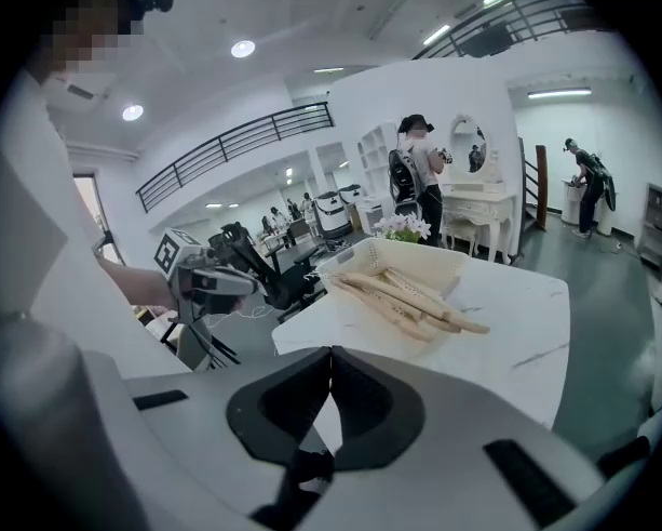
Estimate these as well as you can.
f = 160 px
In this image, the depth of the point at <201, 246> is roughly 261 millimeters.
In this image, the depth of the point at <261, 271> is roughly 1197 millimeters.
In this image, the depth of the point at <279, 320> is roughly 1704 millimeters.
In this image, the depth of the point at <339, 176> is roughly 4509 millimeters.
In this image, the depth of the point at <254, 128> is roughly 3288 millimeters.
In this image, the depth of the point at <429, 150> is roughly 1041 millimeters.
